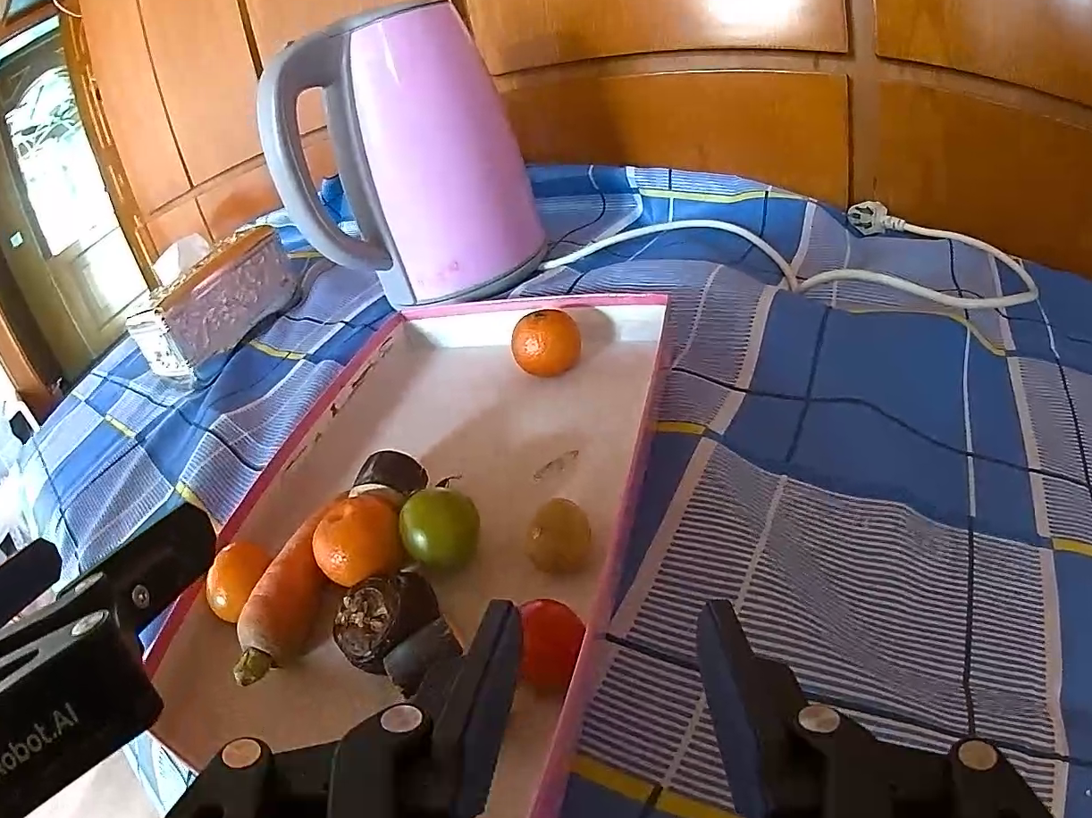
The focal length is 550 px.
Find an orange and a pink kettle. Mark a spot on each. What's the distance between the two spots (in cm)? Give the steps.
Orange: at (542, 337), depth ≈ 28.8 cm
Pink kettle: at (424, 144), depth ≈ 30.8 cm
Difference across the image ≈ 17.1 cm
Depth difference = 30.8 - 28.8 = 2.0 cm
Distance = √(difference across the image² + depth difference²) = √(17.1² + 2.0²) = 17.2 cm
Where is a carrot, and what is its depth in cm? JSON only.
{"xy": [280, 611], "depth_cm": 18.4}
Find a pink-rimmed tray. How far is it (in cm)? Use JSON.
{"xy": [439, 389], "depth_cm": 31.2}
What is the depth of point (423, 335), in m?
0.346
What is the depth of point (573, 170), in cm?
47.5
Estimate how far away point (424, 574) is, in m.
0.216
